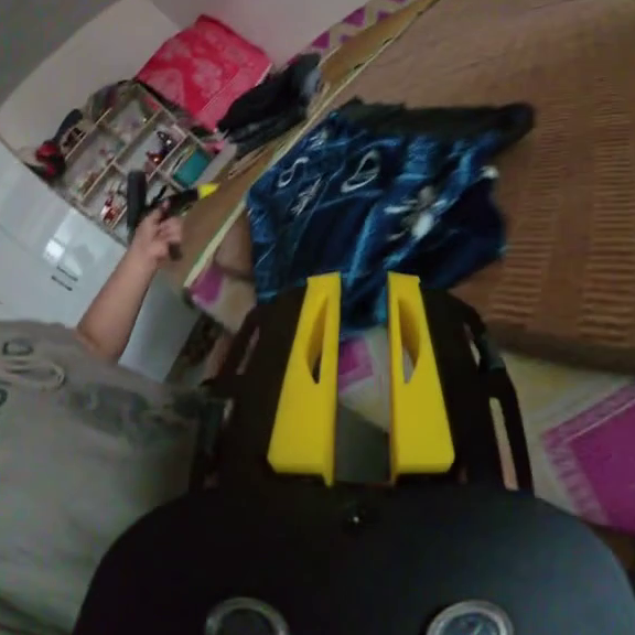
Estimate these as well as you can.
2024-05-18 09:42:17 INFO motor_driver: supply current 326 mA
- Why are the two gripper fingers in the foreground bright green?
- They're yellow, not green.
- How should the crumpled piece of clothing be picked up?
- Pinch a fold gently and lift slowly.
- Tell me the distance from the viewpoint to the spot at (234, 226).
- Roughly 843 mm from the viewpoint.
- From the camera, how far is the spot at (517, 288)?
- Roughly 231 mm from the viewpoint.
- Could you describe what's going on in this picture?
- A gripper points toward a dark blue patterned garment lying on a brown textured surface. On the left, someone in a grey top holds up another black and yellow tool. Behind them are a shelf full of small items, a pile of dark cloth and something bright pinkish red.
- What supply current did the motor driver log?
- The motor driver logged a supply current of 326 mA.
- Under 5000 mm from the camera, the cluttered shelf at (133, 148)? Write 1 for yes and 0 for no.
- 1
